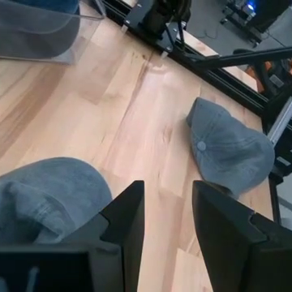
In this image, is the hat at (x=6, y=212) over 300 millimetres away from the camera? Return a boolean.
false
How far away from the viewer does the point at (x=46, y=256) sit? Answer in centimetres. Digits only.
3.5
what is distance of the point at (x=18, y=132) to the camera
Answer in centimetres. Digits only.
34.0
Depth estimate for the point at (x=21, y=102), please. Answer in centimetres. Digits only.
36.7
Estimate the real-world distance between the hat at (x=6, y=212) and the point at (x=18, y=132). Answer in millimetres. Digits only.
138
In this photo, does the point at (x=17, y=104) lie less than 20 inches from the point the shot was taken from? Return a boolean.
true
